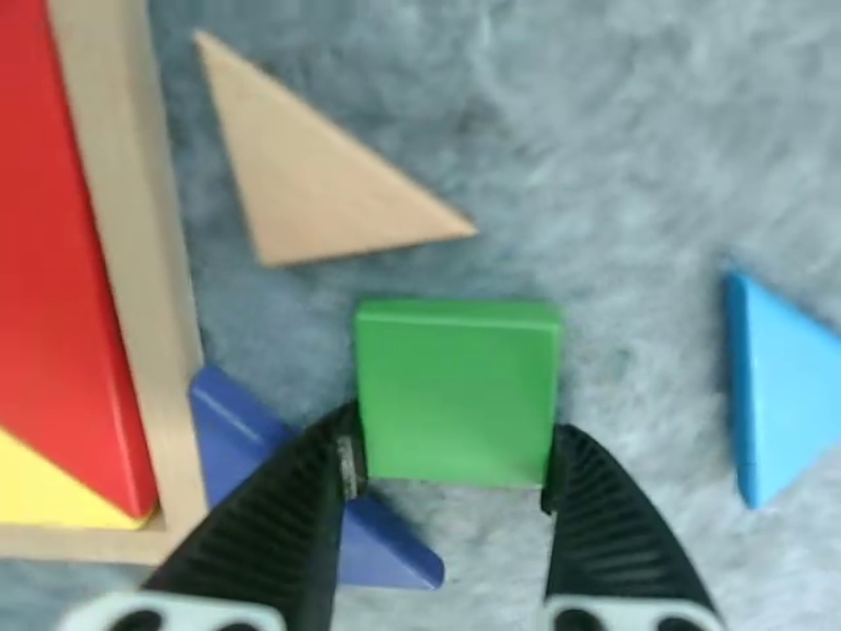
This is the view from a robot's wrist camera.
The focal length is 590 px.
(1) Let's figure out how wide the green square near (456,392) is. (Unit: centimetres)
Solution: 3.5 centimetres
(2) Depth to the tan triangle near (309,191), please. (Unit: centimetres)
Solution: 8.9 centimetres
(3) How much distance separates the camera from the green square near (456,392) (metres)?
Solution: 0.103 metres
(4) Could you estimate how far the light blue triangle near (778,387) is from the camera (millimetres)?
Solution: 102 millimetres
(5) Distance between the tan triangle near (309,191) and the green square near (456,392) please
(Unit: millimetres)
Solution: 41 millimetres
